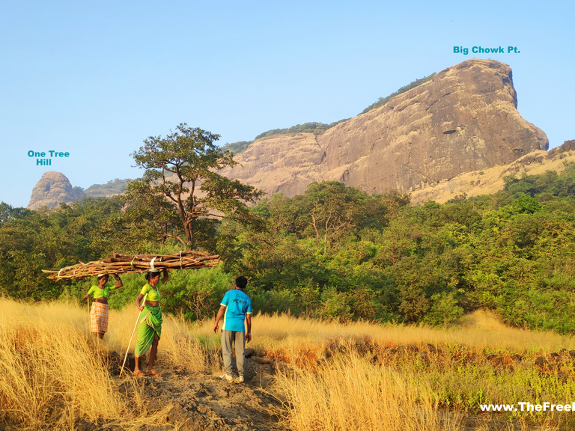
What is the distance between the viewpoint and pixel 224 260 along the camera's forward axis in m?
18.7

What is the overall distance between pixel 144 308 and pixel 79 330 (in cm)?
168

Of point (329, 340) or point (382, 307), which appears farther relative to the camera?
point (382, 307)

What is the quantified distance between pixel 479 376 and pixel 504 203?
44.0 m

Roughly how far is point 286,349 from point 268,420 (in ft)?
14.1

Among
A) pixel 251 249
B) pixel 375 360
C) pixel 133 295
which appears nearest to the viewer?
pixel 375 360

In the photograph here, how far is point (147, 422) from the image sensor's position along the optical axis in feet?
15.6

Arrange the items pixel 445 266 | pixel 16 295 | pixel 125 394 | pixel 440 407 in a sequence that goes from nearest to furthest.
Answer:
pixel 125 394
pixel 440 407
pixel 16 295
pixel 445 266

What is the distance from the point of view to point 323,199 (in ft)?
160

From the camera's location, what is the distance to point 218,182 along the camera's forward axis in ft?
57.3

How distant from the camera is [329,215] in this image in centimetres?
4616

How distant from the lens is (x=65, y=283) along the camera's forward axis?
66.5 feet

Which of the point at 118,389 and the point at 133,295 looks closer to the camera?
the point at 118,389

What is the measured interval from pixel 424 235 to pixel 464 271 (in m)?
6.06

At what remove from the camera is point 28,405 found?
4907 millimetres

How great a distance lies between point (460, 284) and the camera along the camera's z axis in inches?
1116

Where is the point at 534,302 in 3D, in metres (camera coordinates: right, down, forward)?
(12.54, 4.45, 22.51)

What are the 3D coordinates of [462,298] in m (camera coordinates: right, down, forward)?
(10.68, 5.09, 26.85)

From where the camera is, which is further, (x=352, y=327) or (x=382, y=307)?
(x=382, y=307)

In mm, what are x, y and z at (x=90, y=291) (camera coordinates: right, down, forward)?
(-3569, 1382, 7446)

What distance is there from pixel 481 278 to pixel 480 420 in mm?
23654

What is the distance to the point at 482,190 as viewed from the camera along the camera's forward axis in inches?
3219

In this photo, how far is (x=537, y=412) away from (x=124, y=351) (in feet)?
22.1
